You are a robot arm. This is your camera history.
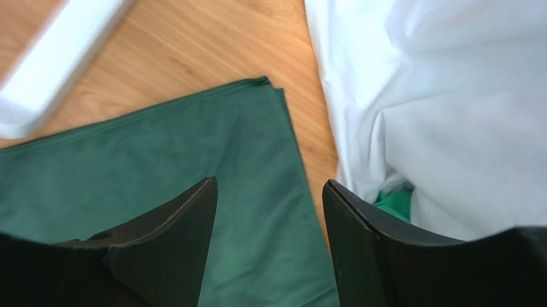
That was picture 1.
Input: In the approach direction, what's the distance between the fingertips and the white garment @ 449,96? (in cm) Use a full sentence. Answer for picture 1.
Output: In the gripper's forward direction, the gap from the tips to the white garment @ 449,96 measures 12.5 cm.
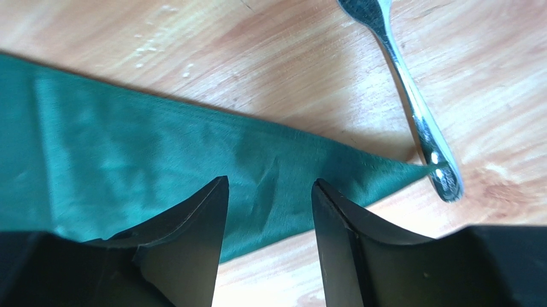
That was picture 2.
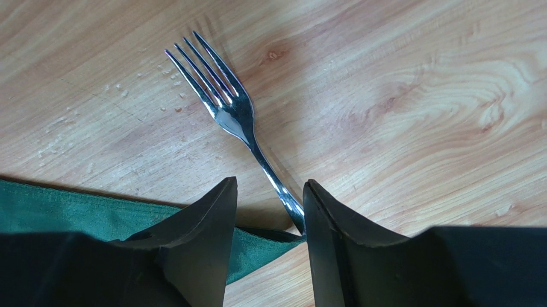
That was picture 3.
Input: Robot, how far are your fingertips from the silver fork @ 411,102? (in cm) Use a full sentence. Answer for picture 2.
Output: The Euclidean distance from the gripper fingertips to the silver fork @ 411,102 is 8.5 cm.
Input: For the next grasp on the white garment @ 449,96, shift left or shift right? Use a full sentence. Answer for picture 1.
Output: To reach the white garment @ 449,96, the hand has to go right.
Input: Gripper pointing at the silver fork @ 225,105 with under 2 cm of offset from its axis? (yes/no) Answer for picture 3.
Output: No
